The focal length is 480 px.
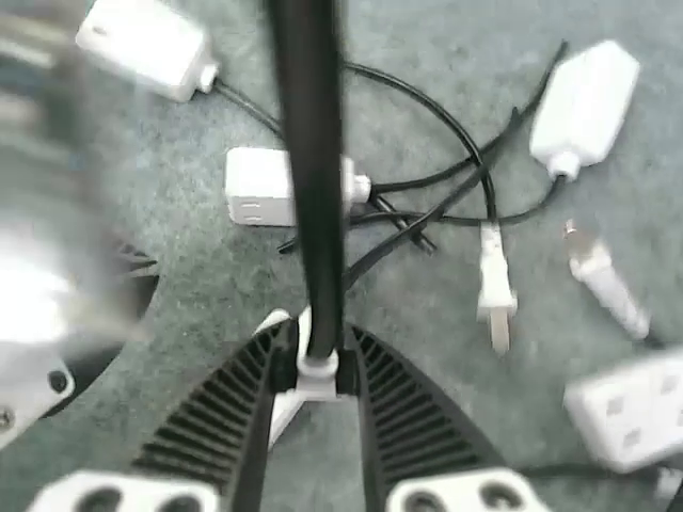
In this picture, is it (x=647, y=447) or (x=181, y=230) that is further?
(x=181, y=230)

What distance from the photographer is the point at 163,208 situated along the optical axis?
8.35 inches

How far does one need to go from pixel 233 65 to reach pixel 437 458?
206mm

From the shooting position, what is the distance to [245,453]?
84 millimetres

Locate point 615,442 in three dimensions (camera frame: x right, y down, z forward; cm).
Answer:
(9.1, 6.4, 16.7)

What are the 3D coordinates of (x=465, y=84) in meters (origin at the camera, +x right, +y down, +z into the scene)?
(0.053, -0.080, 0.226)

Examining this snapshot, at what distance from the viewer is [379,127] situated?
0.724 ft

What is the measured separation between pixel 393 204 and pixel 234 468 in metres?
0.148

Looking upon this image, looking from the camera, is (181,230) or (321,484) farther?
(181,230)

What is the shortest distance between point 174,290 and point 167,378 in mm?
36

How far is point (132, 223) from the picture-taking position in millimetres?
210

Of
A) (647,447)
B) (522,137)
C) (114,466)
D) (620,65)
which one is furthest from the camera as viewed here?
(522,137)

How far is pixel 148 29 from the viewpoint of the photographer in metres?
0.210

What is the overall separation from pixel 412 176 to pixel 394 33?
0.245 feet

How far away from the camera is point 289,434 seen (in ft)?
0.616

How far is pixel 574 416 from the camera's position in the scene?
0.607 feet

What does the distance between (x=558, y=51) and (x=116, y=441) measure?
10.15 inches

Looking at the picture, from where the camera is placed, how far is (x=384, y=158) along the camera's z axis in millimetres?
217

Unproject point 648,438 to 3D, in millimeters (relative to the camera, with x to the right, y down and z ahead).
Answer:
(102, 63, 166)

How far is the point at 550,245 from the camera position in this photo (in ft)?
0.674

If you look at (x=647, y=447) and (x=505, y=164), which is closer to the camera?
(x=647, y=447)

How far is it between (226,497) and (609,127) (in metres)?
0.190

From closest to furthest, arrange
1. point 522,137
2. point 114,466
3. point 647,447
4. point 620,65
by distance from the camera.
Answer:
1. point 114,466
2. point 647,447
3. point 620,65
4. point 522,137
